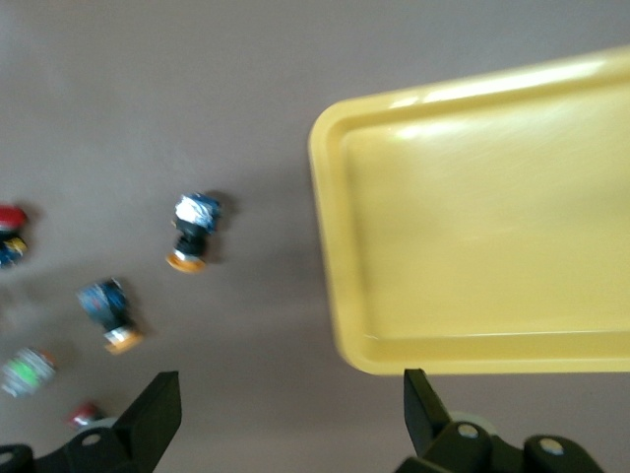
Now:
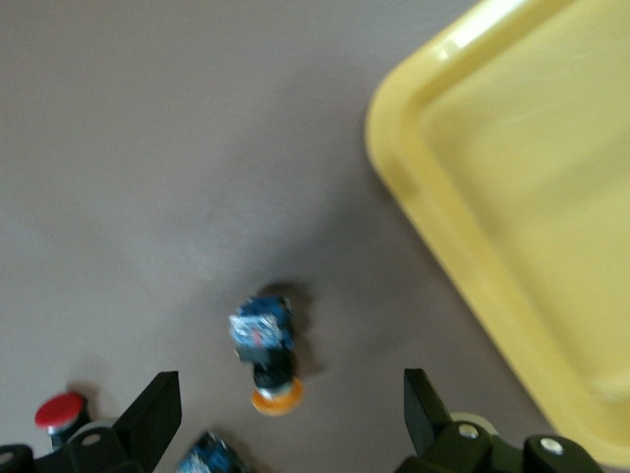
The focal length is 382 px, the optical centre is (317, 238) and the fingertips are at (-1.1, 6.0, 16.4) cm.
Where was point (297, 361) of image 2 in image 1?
[208, 248]
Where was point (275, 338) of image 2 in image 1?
[205, 221]
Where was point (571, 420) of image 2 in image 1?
[354, 346]
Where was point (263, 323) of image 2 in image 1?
[202, 208]
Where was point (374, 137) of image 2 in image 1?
[314, 131]
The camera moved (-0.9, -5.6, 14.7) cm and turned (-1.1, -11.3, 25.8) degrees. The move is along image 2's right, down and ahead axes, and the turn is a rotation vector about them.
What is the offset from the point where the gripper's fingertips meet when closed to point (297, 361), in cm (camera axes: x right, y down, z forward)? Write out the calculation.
In image 1: (208, 248)
Lens distortion: small
Without the rotation = (208, 248) rotated by (1.1, 11.3, -25.8) degrees = (297, 269)
Disparity in y = 269 − 361 = -92 px
Pixels from centre = 269 − 238 = 31 px
Depth = (focal length × move down − pixels from centre × move ahead) / disparity = (382 × (-5.6) − 31 × 14.7) / (-92) = (-2139.2 − 455.7) / (-92) = -2594.9 / (-92) = 28.2 cm
Right of the camera = (x − centre x) × depth / focal length = (297 − 317) × 28.2 / 382 = -1.5 cm
Down from the camera = (y − centre y) × depth / focal length = (361 − 238) × 28.2 / 382 = 9.1 cm
From the fingertips = (right, down, depth) − fingertips = (-1.5, 9.1, 28.2) − (-1.1, 6.0, 16.4) = (-0.4, 3.1, 11.8) cm
Is that point where the fingertips would close? no
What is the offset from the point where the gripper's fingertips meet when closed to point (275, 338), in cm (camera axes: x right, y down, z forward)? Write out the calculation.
In image 1: (205, 221)
Lens distortion: small
Without the rotation = (205, 221) rotated by (1.1, 11.3, -25.8) degrees = (283, 247)
Disparity in y = 247 − 338 = -91 px
Pixels from centre = 247 − 238 = 9 px
Depth = (focal length × move down − pixels from centre × move ahead) / disparity = (382 × (-5.6) − 9 × 14.7) / (-91) = (-2139.2 − 132.3) / (-91) = -2271.5 / (-91) = 25.0 cm
Right of the camera = (x − centre x) × depth / focal length = (275 − 317) × 25.0 / 382 = -2.7 cm
Down from the camera = (y − centre y) × depth / focal length = (338 − 238) × 25.0 / 382 = 6.5 cm
From the fingertips = (right, down, depth) − fingertips = (-2.7, 6.5, 25.0) − (-1.1, 6.0, 16.4) = (-1.6, 0.5, 8.6) cm
Is that point where the fingertips would close? no
